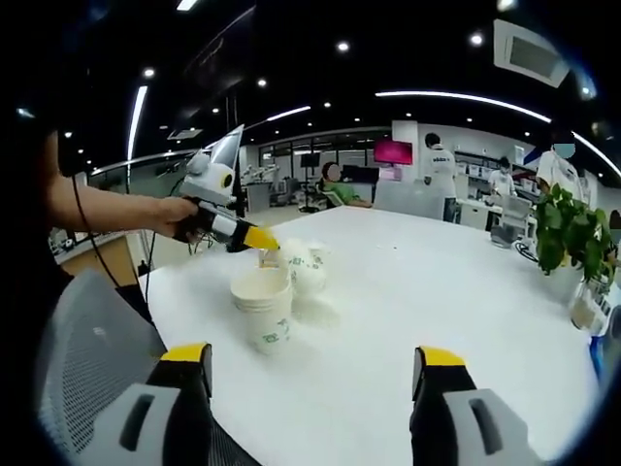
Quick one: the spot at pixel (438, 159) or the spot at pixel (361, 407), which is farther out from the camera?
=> the spot at pixel (438, 159)
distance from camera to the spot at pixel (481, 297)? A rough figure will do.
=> 32 cm
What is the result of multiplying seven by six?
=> Seven multiplied by six is forty-two.
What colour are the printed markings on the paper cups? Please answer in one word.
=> Green
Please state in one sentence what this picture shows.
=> The picture shows a person using a hand-held gripper with yellow tips near paper cups on a white table in an office-like room.
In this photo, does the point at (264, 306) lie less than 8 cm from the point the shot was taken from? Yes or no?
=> no
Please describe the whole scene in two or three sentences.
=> A white table holds a stack of paper cups, and a person's arm on the left holds a gripper device with yellow tips beside them. A leafy green plant stands on the right, and several people are visible in the background. The room has a dark ceiling with bright lights, and two yellow-tipped gripper fingers appear at the bottom of the view.
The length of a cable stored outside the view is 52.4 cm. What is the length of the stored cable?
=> The stored cable is 52.4 cm long.
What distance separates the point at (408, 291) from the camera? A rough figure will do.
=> 38 cm
